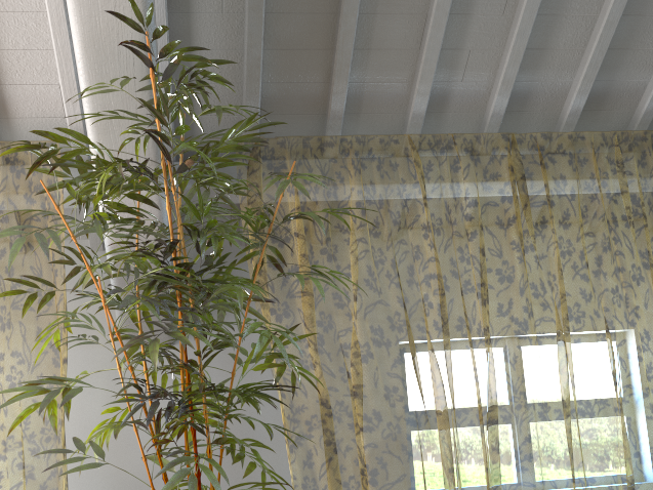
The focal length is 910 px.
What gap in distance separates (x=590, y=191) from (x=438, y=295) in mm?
2045

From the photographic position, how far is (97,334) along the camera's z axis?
511cm

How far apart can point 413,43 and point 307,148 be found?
6584mm

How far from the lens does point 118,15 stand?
3.02 metres

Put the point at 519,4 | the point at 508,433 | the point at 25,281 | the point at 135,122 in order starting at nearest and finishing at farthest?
the point at 25,281 → the point at 135,122 → the point at 519,4 → the point at 508,433

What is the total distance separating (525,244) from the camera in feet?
34.0

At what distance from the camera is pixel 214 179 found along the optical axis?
10.0 ft

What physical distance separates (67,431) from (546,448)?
580 cm

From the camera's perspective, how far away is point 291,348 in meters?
10.7

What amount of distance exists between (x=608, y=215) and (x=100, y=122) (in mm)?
6481

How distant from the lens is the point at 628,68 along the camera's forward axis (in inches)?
186

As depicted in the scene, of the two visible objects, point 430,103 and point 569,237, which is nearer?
point 430,103

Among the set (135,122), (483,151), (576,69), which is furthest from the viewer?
(483,151)

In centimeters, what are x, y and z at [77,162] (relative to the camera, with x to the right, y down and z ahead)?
(-85, -28, 315)

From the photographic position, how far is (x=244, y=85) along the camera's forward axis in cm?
443

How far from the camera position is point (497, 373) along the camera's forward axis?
10041 mm

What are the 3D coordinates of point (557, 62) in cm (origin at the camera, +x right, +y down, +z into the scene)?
(117, -93, 464)

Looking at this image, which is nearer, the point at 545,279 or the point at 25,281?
the point at 25,281

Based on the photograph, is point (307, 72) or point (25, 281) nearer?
point (25, 281)

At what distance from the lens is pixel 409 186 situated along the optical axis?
10.5m

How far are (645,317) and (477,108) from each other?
227 inches

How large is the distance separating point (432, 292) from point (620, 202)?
2370mm

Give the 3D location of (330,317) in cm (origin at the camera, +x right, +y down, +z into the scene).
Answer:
(5, 85, 1068)
